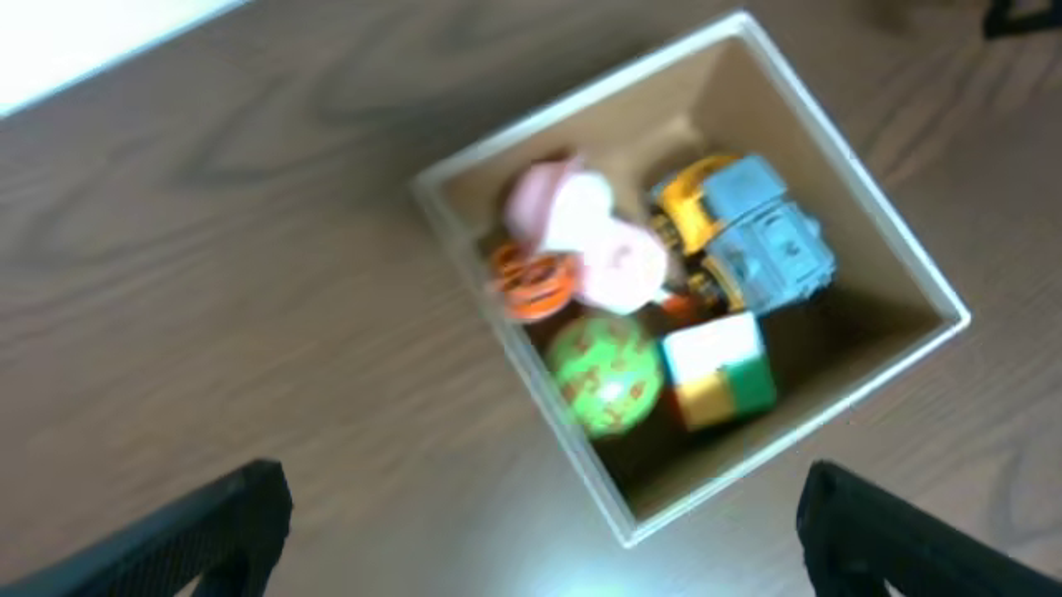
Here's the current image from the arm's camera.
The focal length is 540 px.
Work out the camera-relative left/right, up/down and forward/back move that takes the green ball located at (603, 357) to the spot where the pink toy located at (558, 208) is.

2.2 centimetres left / 7.6 centimetres up / 0.8 centimetres forward

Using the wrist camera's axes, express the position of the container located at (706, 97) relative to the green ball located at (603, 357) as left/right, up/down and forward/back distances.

7.1 centimetres right / 15.4 centimetres up / 5.9 centimetres forward

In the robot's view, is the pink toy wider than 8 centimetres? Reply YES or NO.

NO

